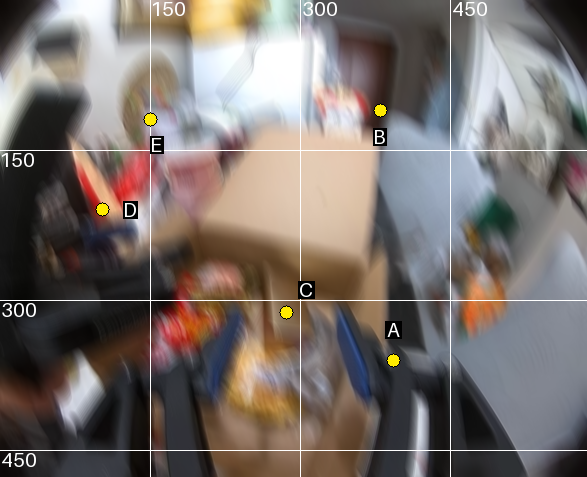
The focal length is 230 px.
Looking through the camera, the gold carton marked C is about 0.234 m away.
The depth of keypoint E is 0.351 m.
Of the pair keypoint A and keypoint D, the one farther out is keypoint D.
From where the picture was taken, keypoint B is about 2.831 m away.
